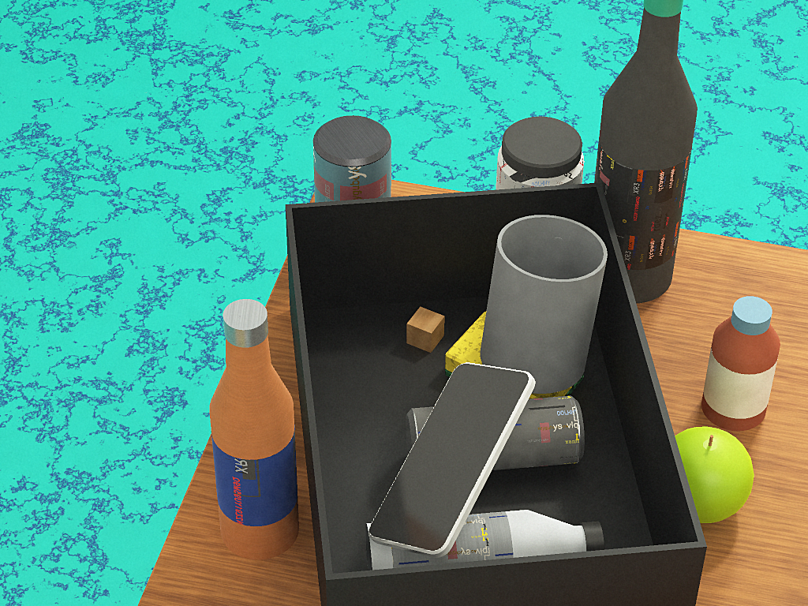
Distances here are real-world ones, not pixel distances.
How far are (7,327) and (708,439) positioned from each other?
1600 mm

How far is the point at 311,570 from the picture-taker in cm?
142.0

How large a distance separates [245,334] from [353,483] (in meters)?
0.241

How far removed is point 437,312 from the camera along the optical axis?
161.3 centimetres

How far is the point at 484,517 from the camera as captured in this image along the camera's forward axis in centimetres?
138.5

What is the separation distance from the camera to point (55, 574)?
2.476m

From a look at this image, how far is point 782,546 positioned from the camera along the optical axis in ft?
4.725

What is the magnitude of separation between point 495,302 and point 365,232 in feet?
0.474

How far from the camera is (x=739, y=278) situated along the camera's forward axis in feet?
5.414

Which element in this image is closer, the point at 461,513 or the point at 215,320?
the point at 461,513

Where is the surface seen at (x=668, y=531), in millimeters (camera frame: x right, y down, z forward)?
(193, 166, 1380)

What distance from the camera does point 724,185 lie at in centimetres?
304.5

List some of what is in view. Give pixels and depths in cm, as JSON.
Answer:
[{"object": "block", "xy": [425, 329], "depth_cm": 156.5}, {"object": "bottle", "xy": [741, 367], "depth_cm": 147.3}]

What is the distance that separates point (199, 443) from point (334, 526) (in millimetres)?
1219

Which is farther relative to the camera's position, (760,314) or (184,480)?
(184,480)

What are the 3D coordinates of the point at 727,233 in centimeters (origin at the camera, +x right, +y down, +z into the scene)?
(50.7, -10.9, 296.3)

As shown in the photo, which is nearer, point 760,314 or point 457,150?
point 760,314

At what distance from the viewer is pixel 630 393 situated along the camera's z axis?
148.0cm
